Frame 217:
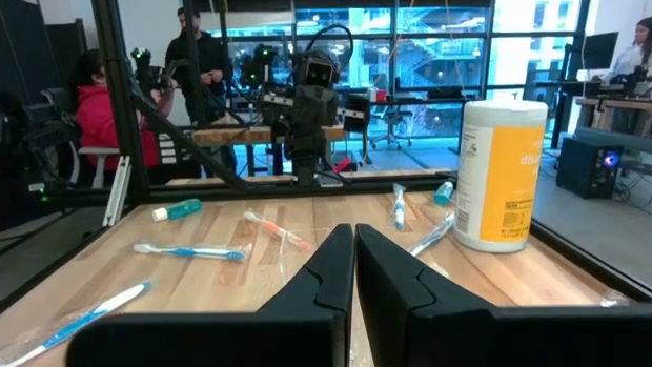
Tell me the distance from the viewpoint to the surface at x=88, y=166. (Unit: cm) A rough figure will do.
213 centimeters
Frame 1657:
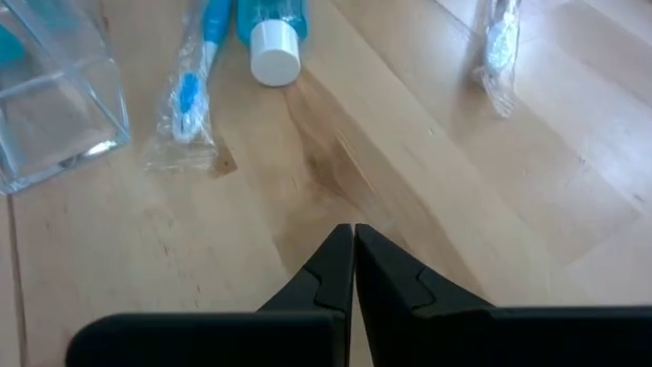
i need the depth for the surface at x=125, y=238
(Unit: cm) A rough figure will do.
13 centimeters
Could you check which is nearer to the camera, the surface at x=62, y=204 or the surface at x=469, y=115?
the surface at x=62, y=204
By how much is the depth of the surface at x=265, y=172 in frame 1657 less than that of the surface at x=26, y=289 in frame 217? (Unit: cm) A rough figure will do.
30 centimeters
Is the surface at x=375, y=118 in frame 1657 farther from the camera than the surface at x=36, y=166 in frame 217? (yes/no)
no
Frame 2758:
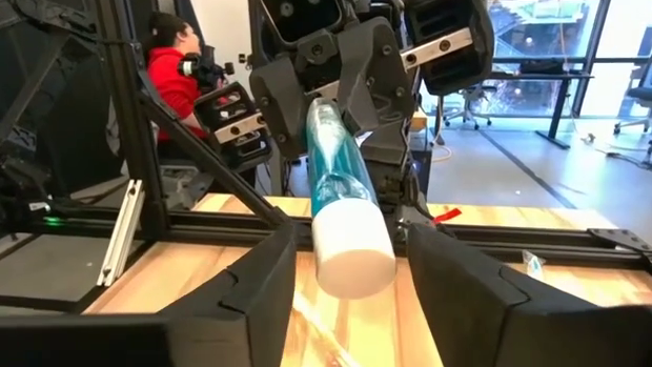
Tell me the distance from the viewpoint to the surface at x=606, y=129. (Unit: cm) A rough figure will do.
383 centimeters
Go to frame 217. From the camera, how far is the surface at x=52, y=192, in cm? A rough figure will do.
76 centimeters
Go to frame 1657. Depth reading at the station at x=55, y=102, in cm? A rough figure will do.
16 centimeters
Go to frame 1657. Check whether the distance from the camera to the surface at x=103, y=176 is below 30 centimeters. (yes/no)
yes
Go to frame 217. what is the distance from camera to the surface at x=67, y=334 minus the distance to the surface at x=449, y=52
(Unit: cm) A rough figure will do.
-427 centimeters
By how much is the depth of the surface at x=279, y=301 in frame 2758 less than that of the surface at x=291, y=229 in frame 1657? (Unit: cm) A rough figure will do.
5 centimeters
